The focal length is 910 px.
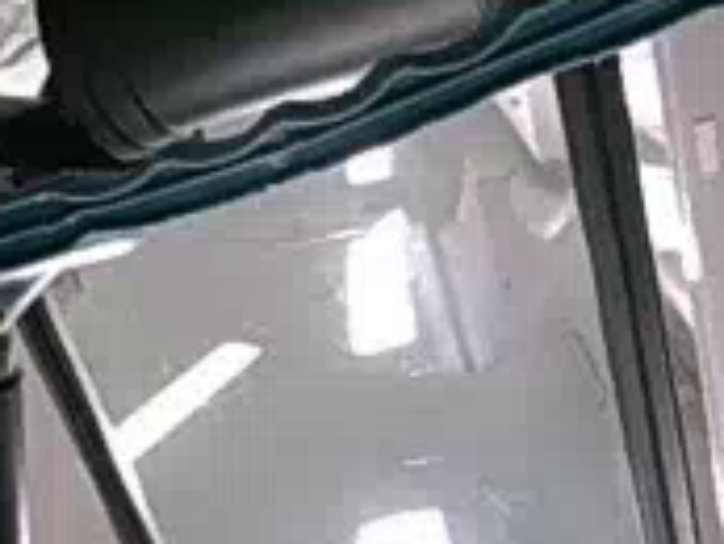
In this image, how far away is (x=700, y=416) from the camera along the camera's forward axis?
66.5 cm

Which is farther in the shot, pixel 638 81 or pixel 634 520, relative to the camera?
pixel 634 520

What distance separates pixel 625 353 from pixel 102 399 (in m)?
0.447

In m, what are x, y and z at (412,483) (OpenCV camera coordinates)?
(0.041, 0.182, 0.785)

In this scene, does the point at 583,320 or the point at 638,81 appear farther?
the point at 583,320

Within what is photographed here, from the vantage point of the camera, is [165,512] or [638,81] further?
[165,512]

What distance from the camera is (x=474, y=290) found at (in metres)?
0.697

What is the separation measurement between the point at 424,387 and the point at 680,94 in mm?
304

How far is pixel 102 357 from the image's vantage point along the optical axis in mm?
777

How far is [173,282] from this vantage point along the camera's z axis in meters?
0.736

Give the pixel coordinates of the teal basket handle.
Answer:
[307,131]

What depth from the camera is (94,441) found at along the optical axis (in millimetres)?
831

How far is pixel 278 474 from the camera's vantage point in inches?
31.66

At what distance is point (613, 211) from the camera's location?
0.591 meters

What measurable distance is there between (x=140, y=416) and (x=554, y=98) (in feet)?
1.465

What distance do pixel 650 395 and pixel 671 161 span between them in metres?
0.167

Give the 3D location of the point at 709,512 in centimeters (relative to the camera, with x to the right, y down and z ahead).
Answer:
(25.6, 17.9, 69.3)

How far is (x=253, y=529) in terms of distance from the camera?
83.5cm
